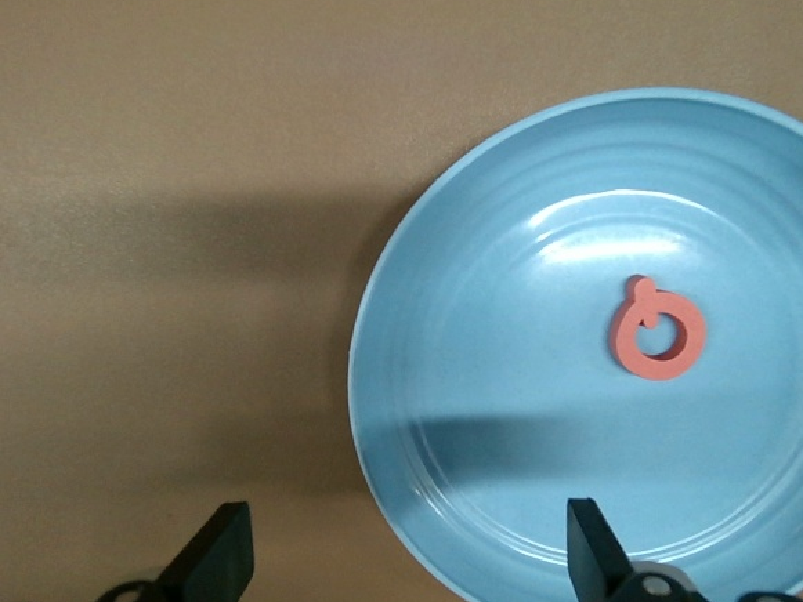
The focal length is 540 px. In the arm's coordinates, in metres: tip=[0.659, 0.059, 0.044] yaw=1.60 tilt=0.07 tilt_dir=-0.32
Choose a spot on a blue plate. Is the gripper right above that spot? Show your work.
Blue plate: pixel (456, 435)
Where the gripper would land: (417, 455)
Gap right in the image ≈ 0.014 m
Gap up in the image ≈ 0.005 m
Image right, in the arm's axes = (cos(yaw), sin(yaw)) = (cos(1.60), sin(1.60)) = (-0.029, 1.000)
Image up, in the arm's axes = (-sin(yaw), cos(yaw)) = (-1.000, -0.029)
Move = gap right × image right + gap up × image up = 0.014 × (-0.029, 1.000) + 0.005 × (-1.000, -0.029) = (-0.005, 0.014) m
New position = tip + move = (0.659, 0.059) + (-0.005, 0.014) = (0.654, 0.073) m
Length of the move = √((-0.005)² + 0.014²) = 0.015 m
Lined up (within 0.02 m)? 0.015 < 0.02, so yes
